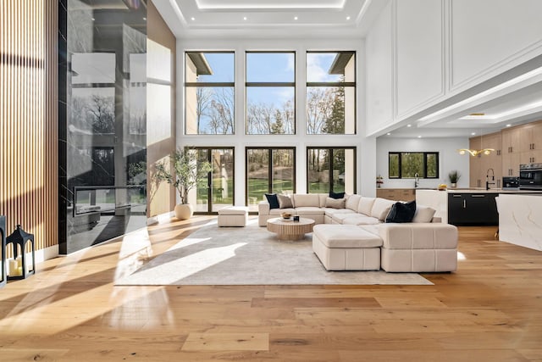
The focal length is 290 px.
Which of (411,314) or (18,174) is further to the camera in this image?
(18,174)

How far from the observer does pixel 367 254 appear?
3586mm

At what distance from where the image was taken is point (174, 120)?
9.26 m

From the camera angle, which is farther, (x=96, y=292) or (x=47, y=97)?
(x=47, y=97)

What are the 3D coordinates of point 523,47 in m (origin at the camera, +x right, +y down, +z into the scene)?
(2.92, -1.55, 3.33)

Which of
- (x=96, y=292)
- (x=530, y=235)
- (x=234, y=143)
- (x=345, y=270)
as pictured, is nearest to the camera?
(x=96, y=292)

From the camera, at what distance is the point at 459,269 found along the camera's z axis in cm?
373

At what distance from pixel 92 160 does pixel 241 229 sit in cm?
324

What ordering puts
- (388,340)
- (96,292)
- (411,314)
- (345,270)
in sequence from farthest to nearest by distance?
1. (345,270)
2. (96,292)
3. (411,314)
4. (388,340)

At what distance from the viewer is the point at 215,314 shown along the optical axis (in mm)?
2463

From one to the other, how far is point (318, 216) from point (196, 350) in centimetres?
518

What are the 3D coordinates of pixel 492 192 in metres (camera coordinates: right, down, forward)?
(5.50, 0.29, 7.15)

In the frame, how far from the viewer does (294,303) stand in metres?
2.68

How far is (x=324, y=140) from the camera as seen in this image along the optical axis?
9469 mm

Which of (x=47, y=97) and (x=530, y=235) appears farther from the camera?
(x=530, y=235)

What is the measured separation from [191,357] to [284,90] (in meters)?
8.82

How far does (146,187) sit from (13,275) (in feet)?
12.6

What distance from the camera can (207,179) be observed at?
9.46 metres

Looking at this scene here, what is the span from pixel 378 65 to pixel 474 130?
4.58 meters

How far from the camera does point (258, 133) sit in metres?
9.52

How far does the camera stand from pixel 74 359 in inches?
73.6

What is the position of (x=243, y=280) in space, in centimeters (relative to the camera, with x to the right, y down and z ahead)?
(-31, 112, 327)

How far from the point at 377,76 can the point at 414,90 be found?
250 centimetres
